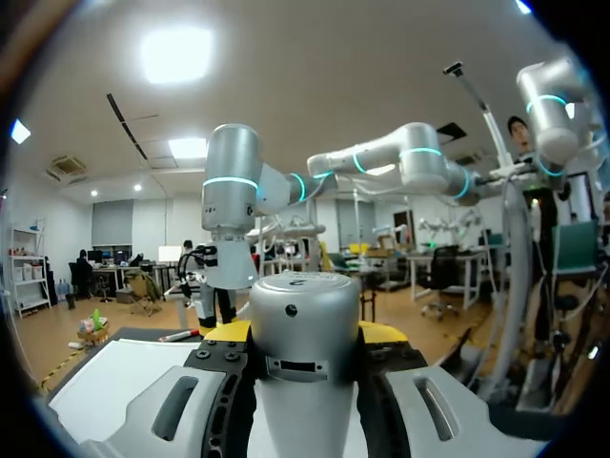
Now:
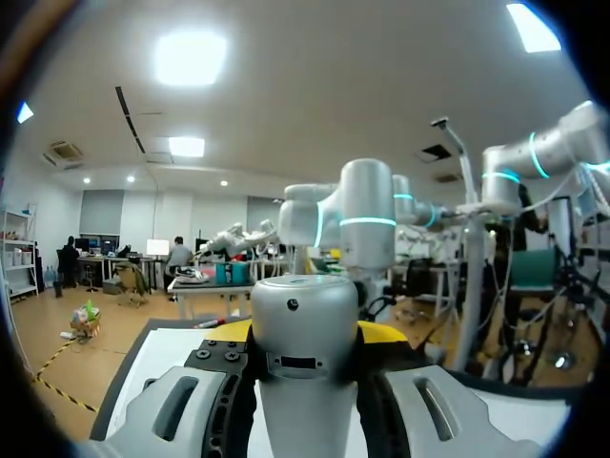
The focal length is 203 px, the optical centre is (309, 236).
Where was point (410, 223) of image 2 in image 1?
[439, 192]
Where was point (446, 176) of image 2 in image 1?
[464, 157]
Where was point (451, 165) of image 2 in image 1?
[467, 145]
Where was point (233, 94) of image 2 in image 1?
[228, 87]
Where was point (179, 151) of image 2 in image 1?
[182, 153]
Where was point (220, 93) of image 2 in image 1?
[214, 87]
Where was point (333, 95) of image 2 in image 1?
[333, 76]
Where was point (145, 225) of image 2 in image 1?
[157, 233]
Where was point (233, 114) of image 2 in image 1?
[230, 108]
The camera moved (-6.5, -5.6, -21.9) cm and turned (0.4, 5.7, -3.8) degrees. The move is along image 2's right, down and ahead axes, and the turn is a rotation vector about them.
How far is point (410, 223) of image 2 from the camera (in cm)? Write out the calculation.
Same point in image 1: (439, 192)
Lens distortion: too large to triangulate
Depth by eye ≈ 73.3 cm
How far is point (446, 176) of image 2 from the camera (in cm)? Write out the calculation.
Same point in image 1: (464, 157)
Lens distortion: too large to triangulate
Depth by eye ≈ 359.9 cm
